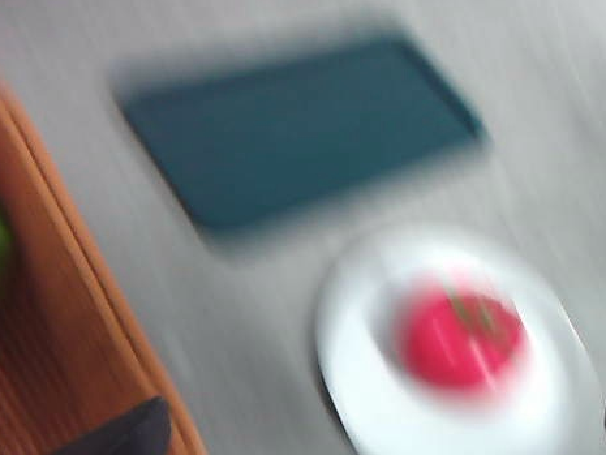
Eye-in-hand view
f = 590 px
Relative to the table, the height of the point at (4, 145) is 5.5 cm.
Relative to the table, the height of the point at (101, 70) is 0.0 cm.
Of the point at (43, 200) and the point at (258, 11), the point at (258, 11) is lower.
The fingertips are 23.2 cm off the table.
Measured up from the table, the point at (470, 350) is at 4.7 cm.
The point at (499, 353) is 4.6 cm above the table.
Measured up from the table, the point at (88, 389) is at 2.3 cm.
